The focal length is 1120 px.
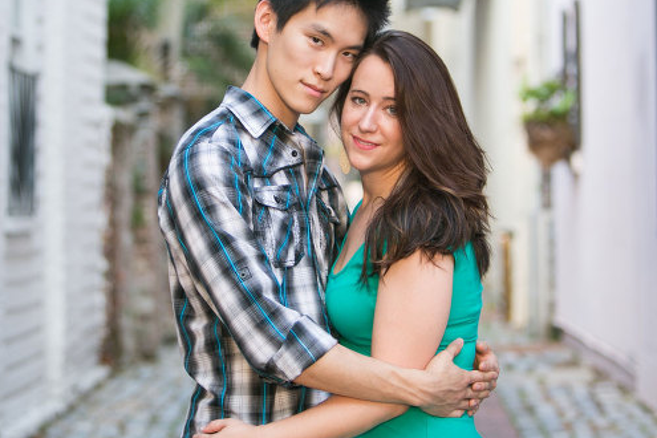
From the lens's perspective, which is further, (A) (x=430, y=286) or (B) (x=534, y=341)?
(B) (x=534, y=341)

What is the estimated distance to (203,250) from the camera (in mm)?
2223

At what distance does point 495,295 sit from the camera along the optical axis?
16.0m

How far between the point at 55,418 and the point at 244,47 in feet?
25.8

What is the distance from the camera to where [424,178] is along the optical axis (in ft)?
8.31

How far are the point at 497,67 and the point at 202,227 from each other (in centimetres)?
1351

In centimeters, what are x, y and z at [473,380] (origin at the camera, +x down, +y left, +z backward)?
(35, -32, -246)

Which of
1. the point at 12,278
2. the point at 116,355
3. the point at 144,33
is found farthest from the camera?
the point at 144,33

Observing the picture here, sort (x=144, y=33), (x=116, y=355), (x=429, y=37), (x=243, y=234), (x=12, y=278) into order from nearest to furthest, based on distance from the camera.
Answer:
(x=243, y=234), (x=12, y=278), (x=116, y=355), (x=144, y=33), (x=429, y=37)

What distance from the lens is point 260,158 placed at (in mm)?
2405

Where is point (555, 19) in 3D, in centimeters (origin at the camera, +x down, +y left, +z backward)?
(-202, -230, -1128)

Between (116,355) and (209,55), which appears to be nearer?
(116,355)

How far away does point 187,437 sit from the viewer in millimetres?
2432

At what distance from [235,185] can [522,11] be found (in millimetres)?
11809

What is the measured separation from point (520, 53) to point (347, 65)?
1124cm

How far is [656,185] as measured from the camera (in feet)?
23.9

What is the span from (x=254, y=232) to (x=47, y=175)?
612 centimetres

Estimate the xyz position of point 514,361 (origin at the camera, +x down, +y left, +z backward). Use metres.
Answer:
(1.25, -1.62, -9.85)

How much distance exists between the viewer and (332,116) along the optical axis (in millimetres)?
2960

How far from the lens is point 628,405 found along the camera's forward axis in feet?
25.4

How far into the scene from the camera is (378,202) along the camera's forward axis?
2.62 meters

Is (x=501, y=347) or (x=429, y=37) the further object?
(x=429, y=37)

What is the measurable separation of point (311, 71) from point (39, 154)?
5.82 meters
